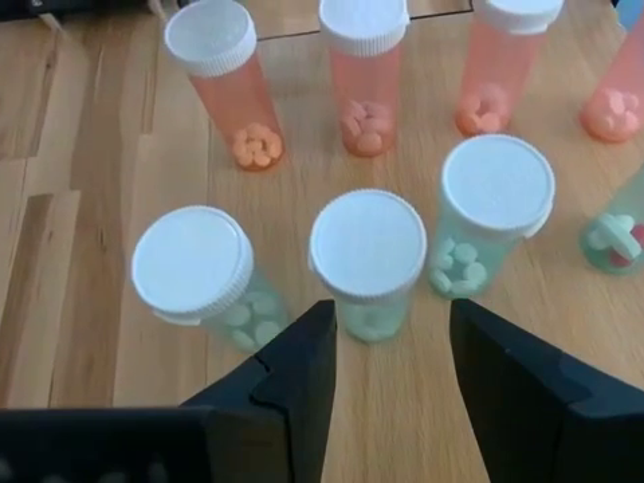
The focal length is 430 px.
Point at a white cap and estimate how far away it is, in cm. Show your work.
Location: (369, 240)
Endpoints: (310, 246), (425, 246)
Apparent size = 425 - 310 = 115 px
Real size: about 2.5 cm
Distance from the camera = focal length * real size / apparent size = 430 * 2.5 / 115 = 9.3 cm
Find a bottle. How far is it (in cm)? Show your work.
Location: (199, 282)
Endpoints: (160, 316), (252, 254)
Apparent size = sqrt((252 - 160)^2 + (316 - 254)^2) = 111 px
Real size: about 2.4 cm
Distance from the camera = focal length * real size / apparent size = 430 * 2.4 / 111 = 9.3 cm
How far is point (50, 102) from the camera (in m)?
0.397
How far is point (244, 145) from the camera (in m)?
0.169
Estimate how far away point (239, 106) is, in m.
0.147
